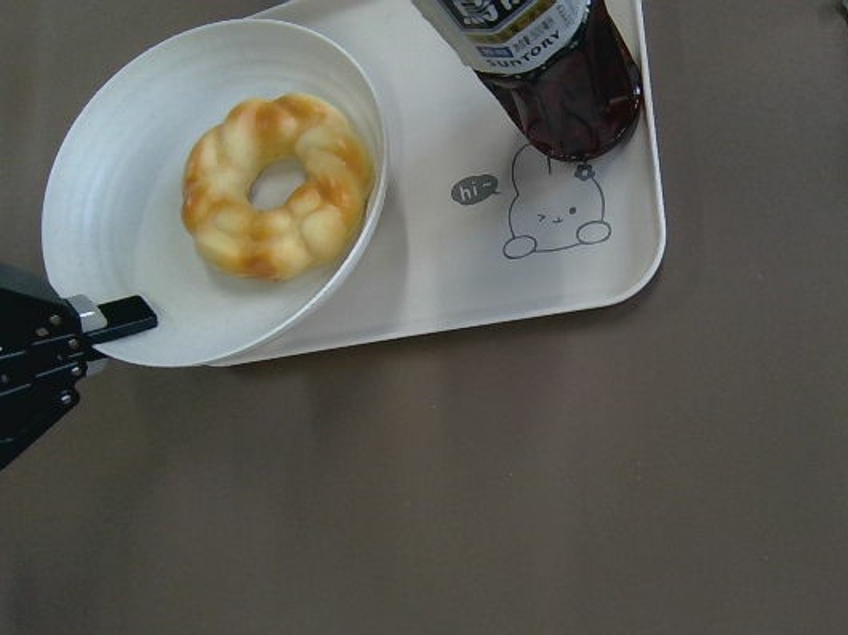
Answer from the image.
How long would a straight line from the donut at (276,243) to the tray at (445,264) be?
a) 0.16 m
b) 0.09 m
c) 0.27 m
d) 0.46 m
b) 0.09 m
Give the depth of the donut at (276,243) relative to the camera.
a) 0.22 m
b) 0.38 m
b) 0.38 m
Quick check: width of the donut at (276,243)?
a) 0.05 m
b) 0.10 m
b) 0.10 m
